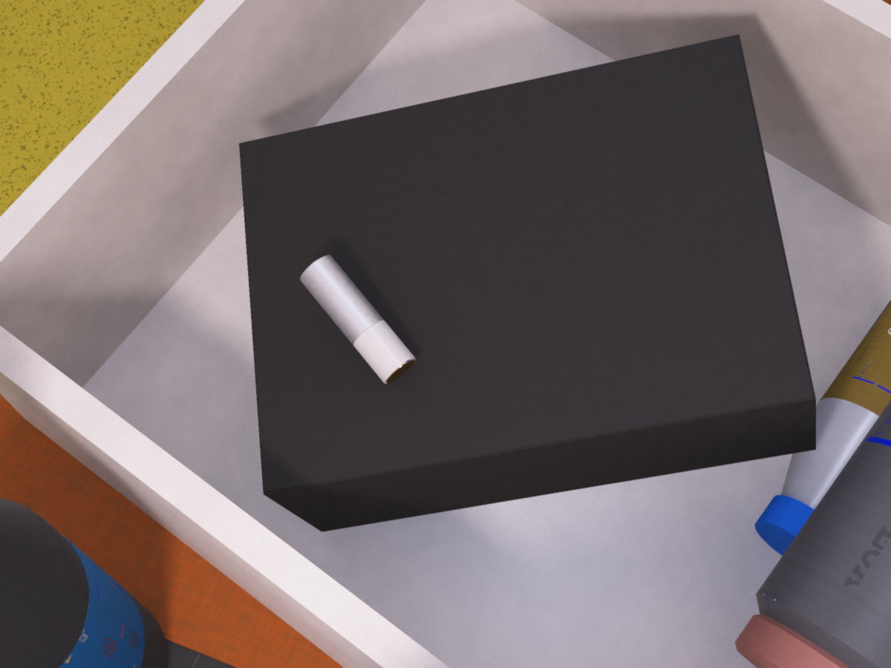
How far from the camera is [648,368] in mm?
513

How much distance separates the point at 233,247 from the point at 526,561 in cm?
18.9

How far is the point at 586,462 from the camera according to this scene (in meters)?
0.54

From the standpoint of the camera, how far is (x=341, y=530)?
59.6 centimetres

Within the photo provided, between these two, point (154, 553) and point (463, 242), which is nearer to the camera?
point (463, 242)

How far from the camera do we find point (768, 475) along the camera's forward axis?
59.5 cm

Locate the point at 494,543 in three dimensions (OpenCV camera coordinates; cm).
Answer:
(2.0, 8.4, 59.0)

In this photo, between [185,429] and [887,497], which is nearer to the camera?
[887,497]

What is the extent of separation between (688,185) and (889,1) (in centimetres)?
21.4

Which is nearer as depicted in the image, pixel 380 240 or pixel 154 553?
pixel 380 240

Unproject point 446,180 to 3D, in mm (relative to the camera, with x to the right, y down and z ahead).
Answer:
(0, -58, 555)

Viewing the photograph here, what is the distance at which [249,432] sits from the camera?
61.3cm

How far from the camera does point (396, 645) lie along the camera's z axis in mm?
460

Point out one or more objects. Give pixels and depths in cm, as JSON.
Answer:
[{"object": "box", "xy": [526, 292], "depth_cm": 53.2}]

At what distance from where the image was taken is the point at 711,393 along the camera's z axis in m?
0.51

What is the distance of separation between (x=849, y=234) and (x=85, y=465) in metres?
0.34

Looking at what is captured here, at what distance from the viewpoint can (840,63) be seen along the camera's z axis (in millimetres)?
565

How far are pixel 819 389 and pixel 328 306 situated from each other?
0.703ft
